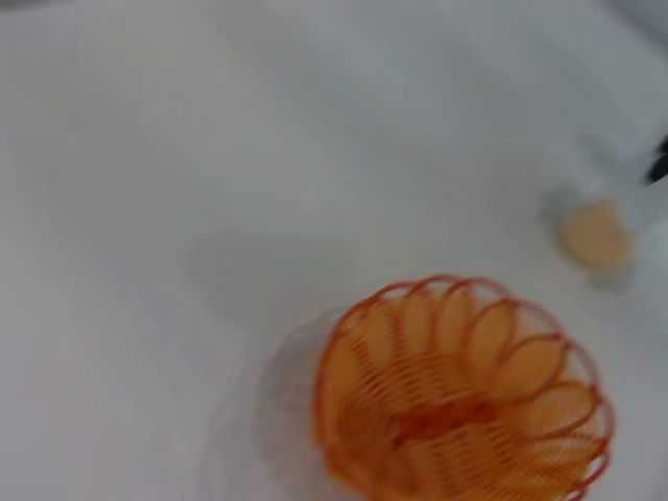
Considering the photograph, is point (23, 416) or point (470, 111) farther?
point (470, 111)

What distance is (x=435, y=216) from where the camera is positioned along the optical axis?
0.46m

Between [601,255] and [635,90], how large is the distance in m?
0.32

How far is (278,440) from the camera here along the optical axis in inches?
12.35

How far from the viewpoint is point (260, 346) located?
338 millimetres

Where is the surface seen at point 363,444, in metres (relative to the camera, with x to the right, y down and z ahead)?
(0.019, 0.096, 0.322)

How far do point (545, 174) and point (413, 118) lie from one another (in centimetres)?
12.9

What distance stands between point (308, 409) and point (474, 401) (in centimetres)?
10.2

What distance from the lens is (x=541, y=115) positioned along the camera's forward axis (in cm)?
60.2

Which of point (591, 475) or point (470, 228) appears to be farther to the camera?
point (470, 228)

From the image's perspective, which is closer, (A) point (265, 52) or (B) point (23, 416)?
(B) point (23, 416)

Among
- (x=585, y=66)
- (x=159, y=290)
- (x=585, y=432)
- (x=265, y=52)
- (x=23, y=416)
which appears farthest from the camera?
(x=585, y=66)

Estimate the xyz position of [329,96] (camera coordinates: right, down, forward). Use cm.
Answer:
(0.2, -11.9, 48.2)

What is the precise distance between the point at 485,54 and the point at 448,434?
414 millimetres

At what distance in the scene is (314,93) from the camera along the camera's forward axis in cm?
47.6

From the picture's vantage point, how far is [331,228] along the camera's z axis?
407 millimetres

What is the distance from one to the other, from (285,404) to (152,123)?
19.3cm

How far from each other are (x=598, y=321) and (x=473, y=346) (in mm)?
131

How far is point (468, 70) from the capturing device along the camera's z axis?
0.59 metres

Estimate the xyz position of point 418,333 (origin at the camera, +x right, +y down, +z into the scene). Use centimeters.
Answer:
(5.3, 4.6, 36.7)

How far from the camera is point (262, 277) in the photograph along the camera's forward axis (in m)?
0.36

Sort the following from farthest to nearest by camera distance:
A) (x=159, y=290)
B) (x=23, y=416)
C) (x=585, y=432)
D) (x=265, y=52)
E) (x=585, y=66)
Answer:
(x=585, y=66)
(x=265, y=52)
(x=585, y=432)
(x=159, y=290)
(x=23, y=416)

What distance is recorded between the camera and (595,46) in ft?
2.46
